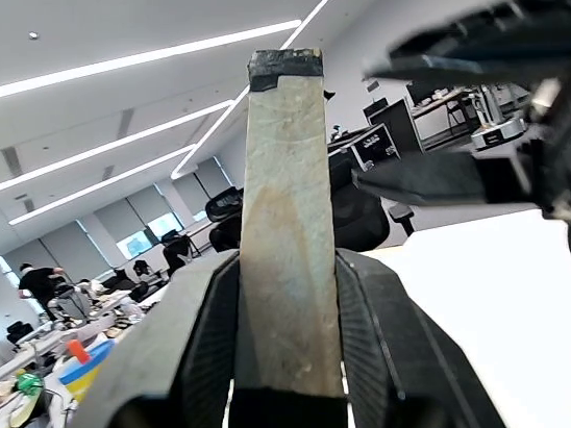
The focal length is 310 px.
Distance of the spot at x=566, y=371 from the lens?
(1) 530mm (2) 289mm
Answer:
(2)
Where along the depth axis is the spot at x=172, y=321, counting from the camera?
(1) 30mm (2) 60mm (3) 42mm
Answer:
(2)
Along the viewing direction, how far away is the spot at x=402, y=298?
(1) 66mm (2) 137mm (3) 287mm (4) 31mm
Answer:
(1)
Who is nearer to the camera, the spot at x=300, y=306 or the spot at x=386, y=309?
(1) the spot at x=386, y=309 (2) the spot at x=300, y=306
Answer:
(1)
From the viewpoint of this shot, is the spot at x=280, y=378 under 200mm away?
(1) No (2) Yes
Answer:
(2)
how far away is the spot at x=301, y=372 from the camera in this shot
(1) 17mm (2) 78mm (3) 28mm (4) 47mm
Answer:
(2)
